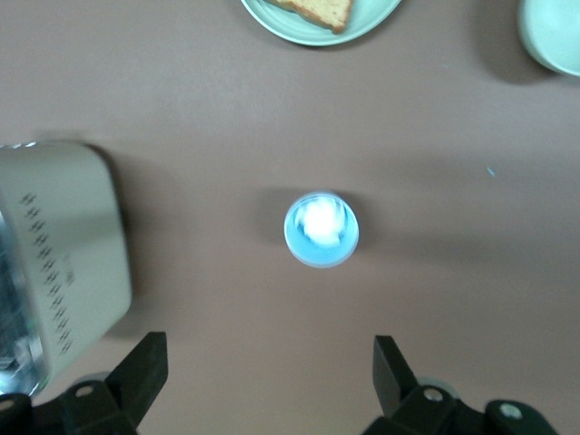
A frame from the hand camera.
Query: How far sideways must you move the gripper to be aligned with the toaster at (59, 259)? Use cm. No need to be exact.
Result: Probably 23 cm to the left.
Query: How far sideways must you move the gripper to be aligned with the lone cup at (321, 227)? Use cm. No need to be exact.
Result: Probably 4 cm to the right.
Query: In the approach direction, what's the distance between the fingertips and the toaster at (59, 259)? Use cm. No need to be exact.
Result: Looks like 19 cm.
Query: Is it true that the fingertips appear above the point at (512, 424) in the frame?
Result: Yes.
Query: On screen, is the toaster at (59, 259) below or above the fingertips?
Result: The toaster at (59, 259) appears above the fingertips in the image.
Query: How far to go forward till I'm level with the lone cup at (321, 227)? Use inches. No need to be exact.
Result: Roughly 10 in.
